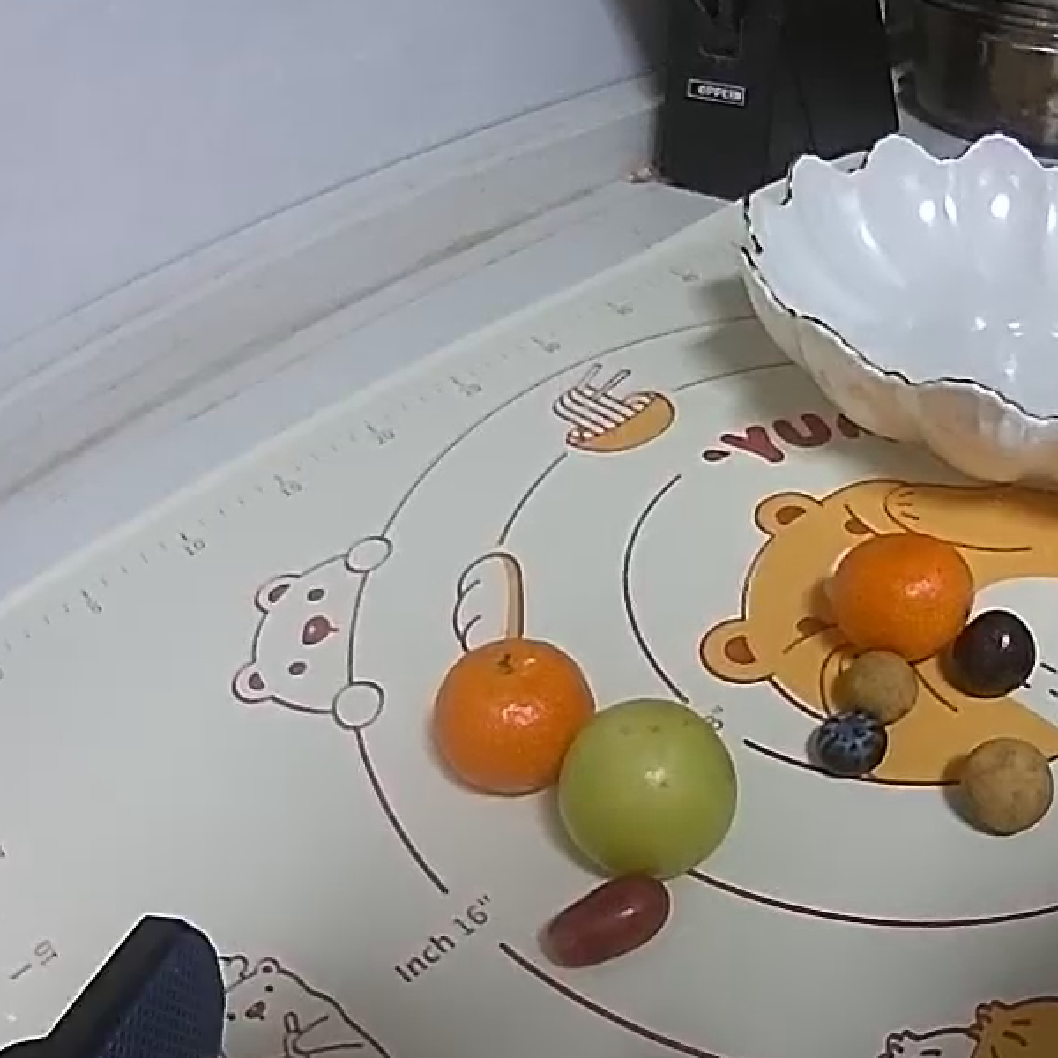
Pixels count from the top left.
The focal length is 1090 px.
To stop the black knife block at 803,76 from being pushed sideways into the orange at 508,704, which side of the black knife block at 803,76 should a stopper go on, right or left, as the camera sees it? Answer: Left.
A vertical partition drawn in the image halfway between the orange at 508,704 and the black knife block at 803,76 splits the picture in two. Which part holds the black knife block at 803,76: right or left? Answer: Right.
